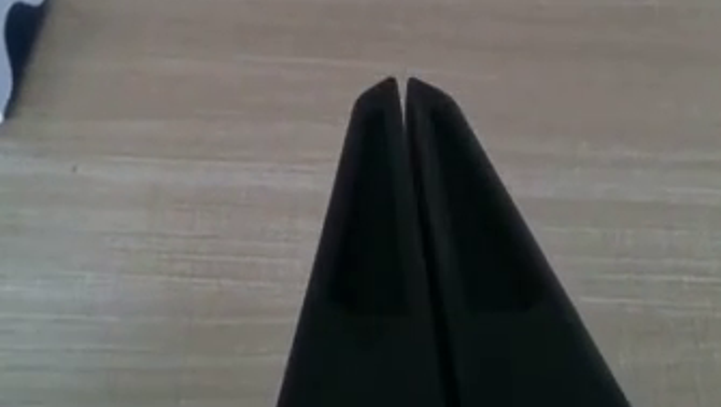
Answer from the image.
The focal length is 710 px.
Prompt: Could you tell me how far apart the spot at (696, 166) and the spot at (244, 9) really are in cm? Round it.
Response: 29 cm

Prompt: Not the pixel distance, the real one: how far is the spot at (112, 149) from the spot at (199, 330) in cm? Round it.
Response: 12 cm

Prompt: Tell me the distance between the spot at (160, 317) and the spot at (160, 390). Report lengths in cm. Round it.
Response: 4 cm

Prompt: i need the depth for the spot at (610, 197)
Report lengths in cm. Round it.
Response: 38 cm

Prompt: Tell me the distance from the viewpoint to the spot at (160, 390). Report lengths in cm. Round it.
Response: 33 cm

